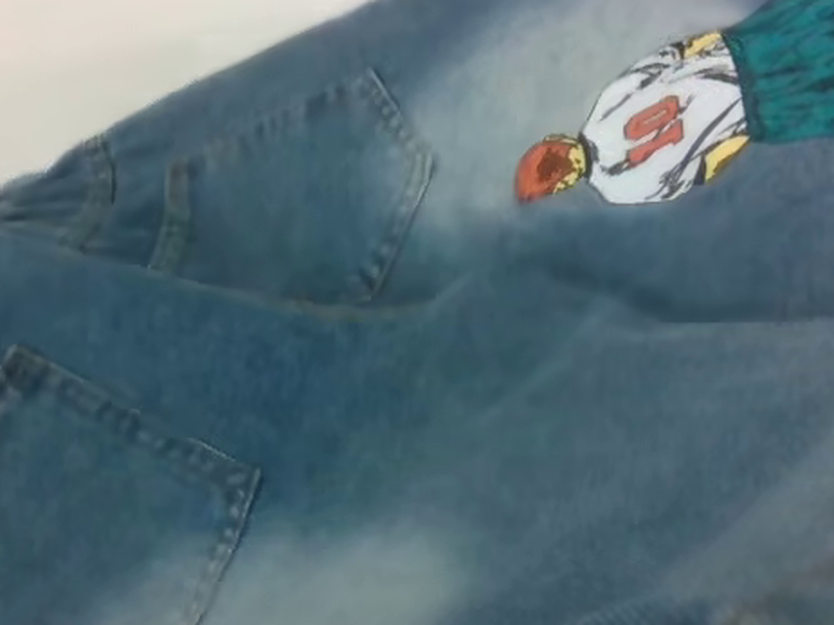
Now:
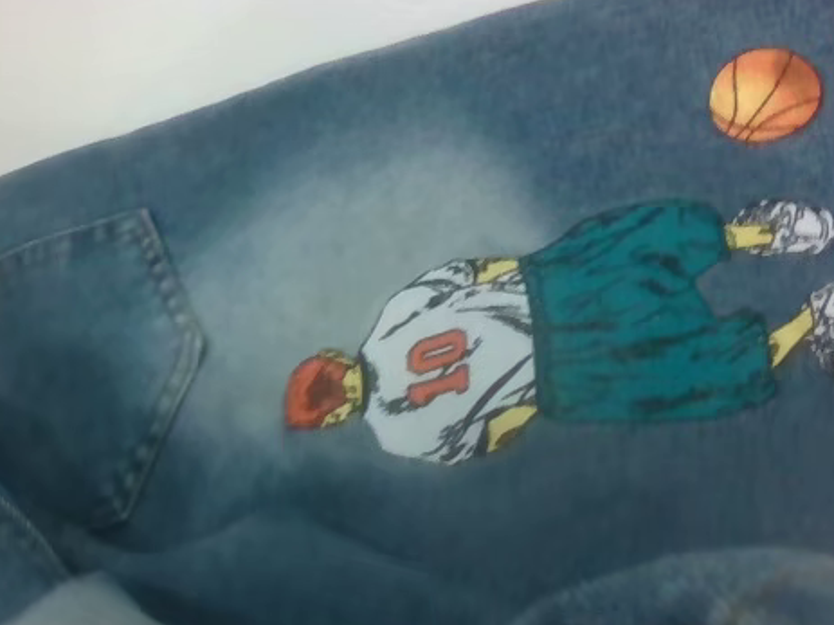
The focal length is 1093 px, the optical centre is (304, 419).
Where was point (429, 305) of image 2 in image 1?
[641, 86]
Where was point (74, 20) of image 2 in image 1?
out of view
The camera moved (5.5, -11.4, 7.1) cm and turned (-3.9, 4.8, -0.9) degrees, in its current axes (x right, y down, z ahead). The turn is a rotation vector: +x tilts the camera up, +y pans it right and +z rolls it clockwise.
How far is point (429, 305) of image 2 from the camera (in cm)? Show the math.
Match in image 1: (641, 86)
Lens distortion: small
Corrected for the turn = (641, 86) rotated by (3.9, -4.8, 0.9) degrees = (555, 16)
Disparity in y = 16 - 305 = -289 px
Pixels from centre = 16 - 419 = -403 px
Depth = (focal length * move down - pixels from centre * move ahead) / disparity = (1093 * (-11.4) - (-403) * 7.1) / (-289) = (-12460.2 - (-2861.3)) / (-289) = -9598.9 / (-289) = 33.2 cm
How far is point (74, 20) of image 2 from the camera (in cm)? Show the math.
Match in image 1: out of view, so can't triangulate
Depth: about 50.8 cm
